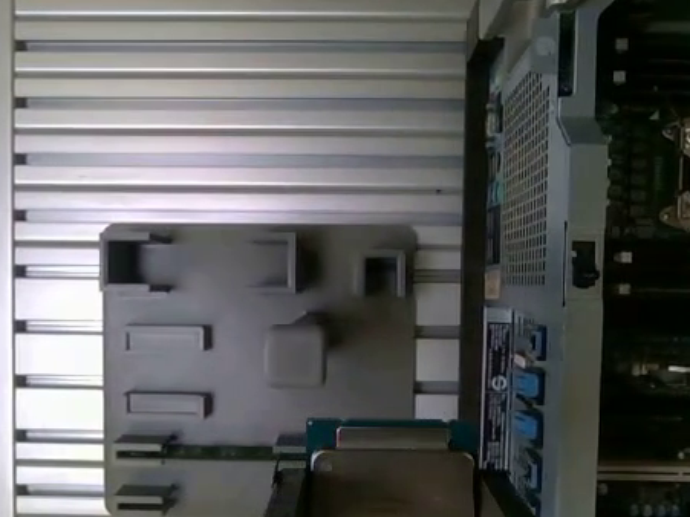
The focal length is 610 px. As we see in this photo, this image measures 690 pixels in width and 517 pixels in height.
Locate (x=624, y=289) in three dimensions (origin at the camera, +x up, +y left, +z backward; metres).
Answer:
(-0.020, -0.178, -0.381)

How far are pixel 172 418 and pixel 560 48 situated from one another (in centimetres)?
33.0

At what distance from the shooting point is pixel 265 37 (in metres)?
0.43

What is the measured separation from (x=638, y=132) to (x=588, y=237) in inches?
7.49

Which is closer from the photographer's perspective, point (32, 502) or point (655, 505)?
point (655, 505)

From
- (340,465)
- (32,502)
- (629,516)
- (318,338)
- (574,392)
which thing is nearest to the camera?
(340,465)

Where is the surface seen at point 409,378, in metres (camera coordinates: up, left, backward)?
(-0.084, -0.045, -0.418)

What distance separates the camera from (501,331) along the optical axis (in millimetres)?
402

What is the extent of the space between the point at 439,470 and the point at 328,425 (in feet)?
0.10

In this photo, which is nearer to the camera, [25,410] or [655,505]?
[655,505]

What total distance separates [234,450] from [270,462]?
0.03 metres

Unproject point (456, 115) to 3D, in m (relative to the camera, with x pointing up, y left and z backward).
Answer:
(0.099, -0.077, -0.428)

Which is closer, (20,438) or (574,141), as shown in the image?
(574,141)

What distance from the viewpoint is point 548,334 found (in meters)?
0.27

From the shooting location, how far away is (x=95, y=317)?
0.43 metres

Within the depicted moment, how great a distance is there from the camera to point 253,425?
0.42 meters

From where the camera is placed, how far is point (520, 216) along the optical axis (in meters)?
0.32

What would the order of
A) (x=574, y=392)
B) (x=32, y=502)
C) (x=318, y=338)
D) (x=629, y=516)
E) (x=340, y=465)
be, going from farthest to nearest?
(x=32, y=502) → (x=629, y=516) → (x=318, y=338) → (x=574, y=392) → (x=340, y=465)

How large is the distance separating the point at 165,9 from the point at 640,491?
462 millimetres

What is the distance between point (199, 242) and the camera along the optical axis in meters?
0.42

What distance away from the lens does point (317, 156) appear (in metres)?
0.43

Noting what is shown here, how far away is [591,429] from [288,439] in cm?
22.9

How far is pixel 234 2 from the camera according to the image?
1.430 feet
